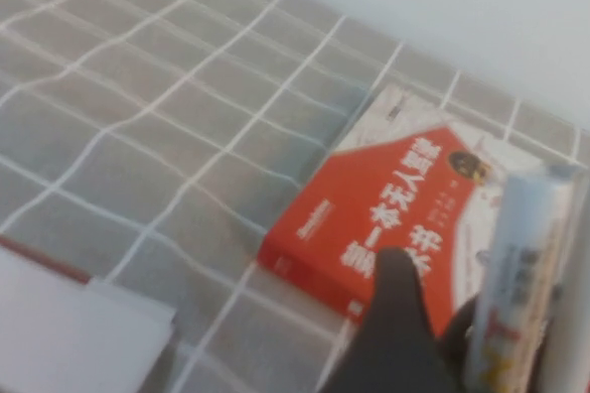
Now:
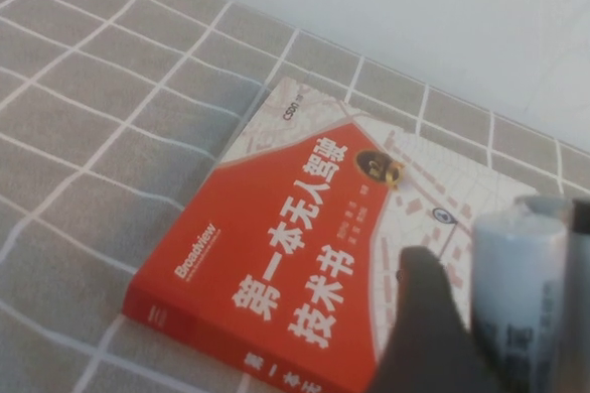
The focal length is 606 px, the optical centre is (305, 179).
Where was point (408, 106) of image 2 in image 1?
[498, 116]
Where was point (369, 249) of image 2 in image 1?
[454, 232]
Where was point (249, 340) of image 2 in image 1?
[353, 290]
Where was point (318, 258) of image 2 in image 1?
[411, 234]
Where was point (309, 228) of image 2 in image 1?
[405, 210]
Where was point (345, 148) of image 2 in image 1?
[439, 148]
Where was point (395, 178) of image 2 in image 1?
[481, 177]
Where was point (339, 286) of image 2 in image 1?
[428, 258]
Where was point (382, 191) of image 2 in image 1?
[469, 186]
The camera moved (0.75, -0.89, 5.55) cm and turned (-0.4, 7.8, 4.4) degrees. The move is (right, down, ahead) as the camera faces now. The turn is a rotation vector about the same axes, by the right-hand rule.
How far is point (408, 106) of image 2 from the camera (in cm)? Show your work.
In image 1: (498, 116)
Lens distortion: small
With the camera's turn undone = (498, 116) rotated by (0.4, -7.8, -4.4) degrees = (405, 103)
Disparity in x = 405 - 408 = -3 px, too small to triangulate
Depth ≈ 40.1 cm
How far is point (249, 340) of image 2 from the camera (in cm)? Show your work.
In image 1: (353, 290)
Lens distortion: small
With the camera's turn undone = (353, 290) rotated by (0.4, -7.8, -4.4) degrees = (279, 285)
Disparity in y = 285 - 340 = -55 px
Pixels from centre = 285 - 179 = 106 px
Depth = (focal length × move down - pixels from centre × move ahead) / disparity = (606 × (-0.89) - 106 × 5.55) / (-55) = (-539.34 - 588.3) / (-55) = -1127.64 / (-55) = 20.5 cm
